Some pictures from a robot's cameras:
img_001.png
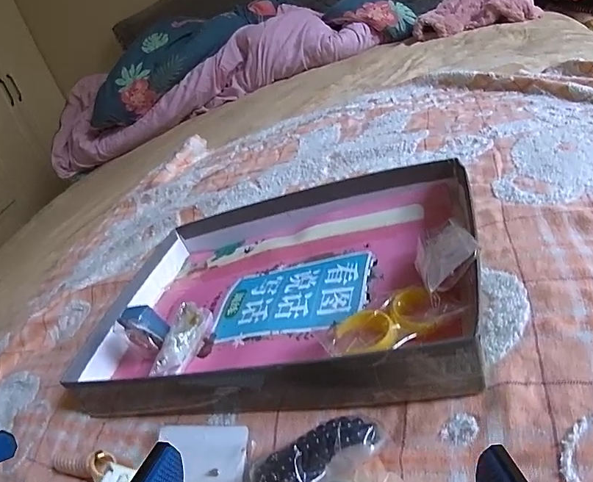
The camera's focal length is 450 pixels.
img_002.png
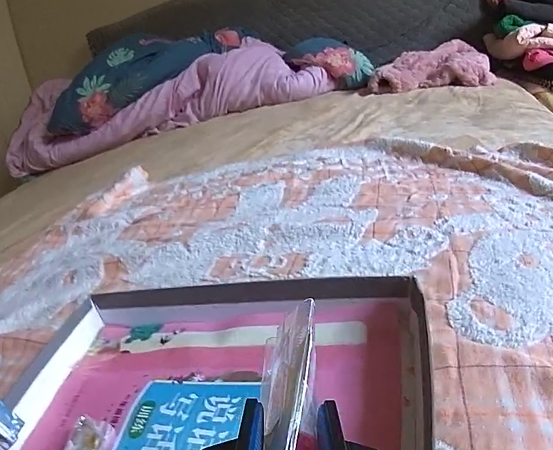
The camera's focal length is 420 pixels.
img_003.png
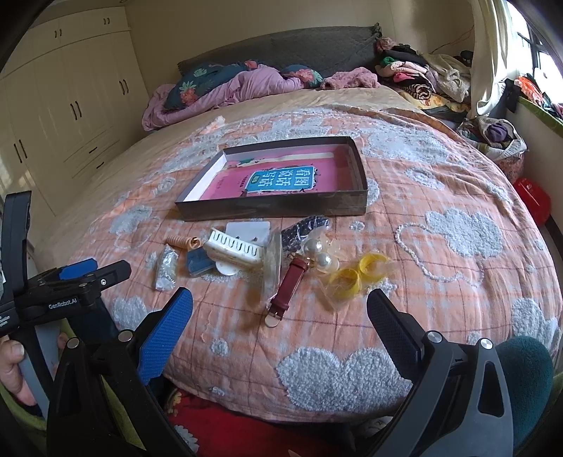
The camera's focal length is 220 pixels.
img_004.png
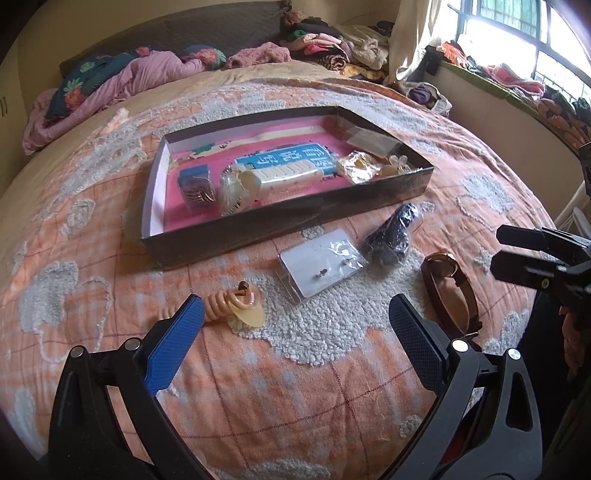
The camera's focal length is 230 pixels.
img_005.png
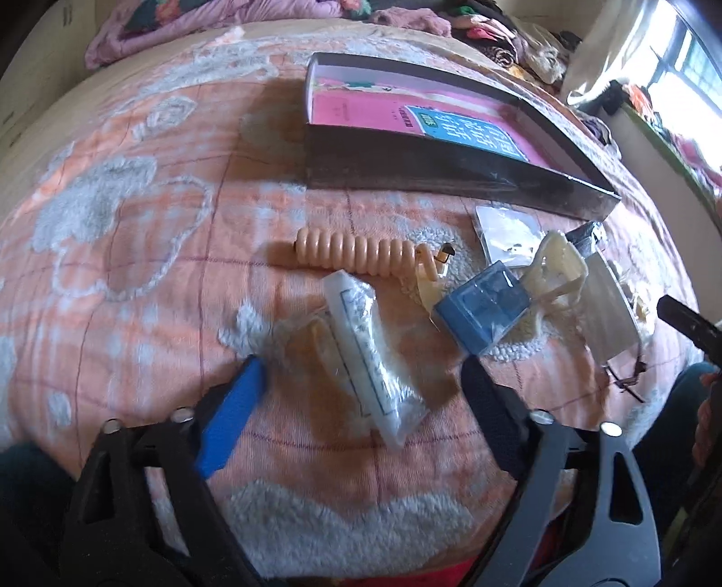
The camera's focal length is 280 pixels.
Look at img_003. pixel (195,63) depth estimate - 67.4 inches
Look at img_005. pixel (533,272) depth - 4.4 inches
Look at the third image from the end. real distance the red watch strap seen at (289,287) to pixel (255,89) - 61.9 inches
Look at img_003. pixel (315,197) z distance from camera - 11.0 inches
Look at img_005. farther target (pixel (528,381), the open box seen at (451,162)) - the open box seen at (451,162)
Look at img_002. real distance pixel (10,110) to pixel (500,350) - 118.6 inches
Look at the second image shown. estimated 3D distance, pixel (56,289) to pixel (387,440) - 17.9 inches
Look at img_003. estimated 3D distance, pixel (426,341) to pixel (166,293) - 11.5 inches
